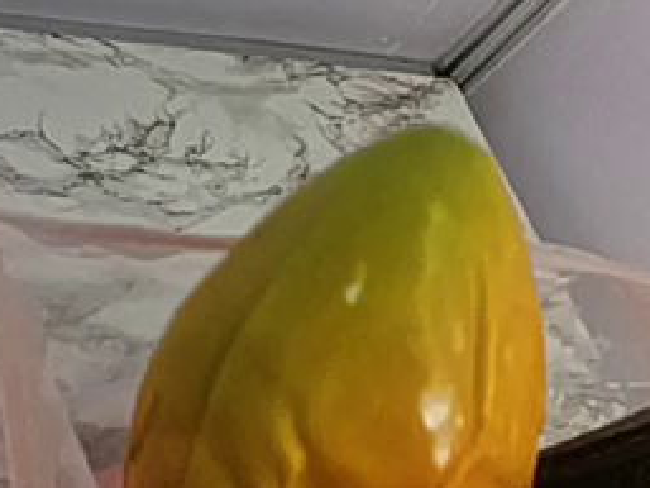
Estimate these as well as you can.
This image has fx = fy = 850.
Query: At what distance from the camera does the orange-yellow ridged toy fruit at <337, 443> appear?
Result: 0.077 m
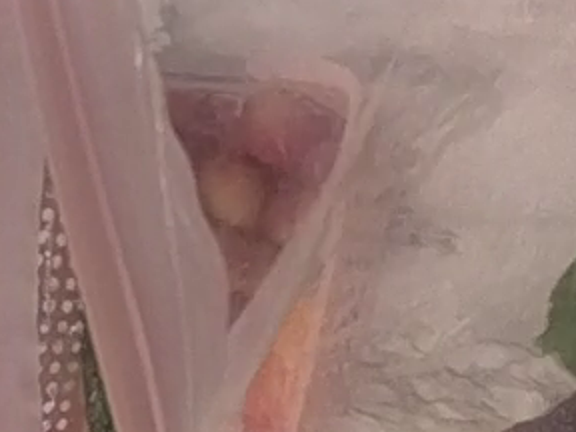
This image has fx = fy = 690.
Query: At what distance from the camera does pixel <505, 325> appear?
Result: 0.321 m
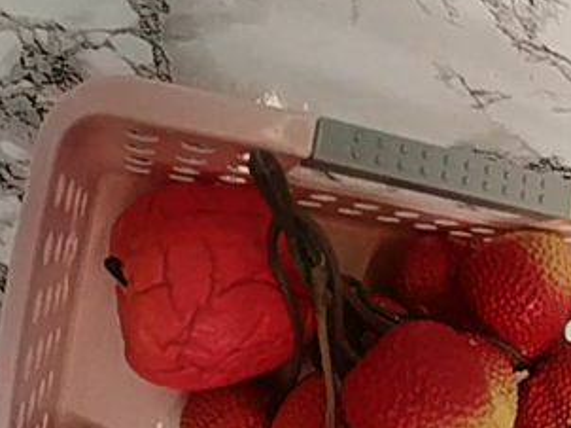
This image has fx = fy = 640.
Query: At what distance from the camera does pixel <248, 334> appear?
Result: 0.173 m
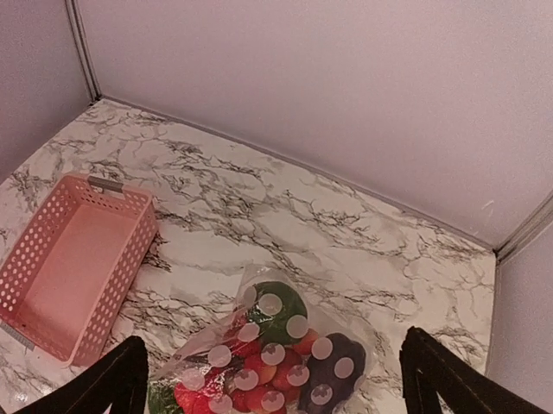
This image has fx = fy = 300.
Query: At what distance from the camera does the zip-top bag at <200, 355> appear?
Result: 0.299 m
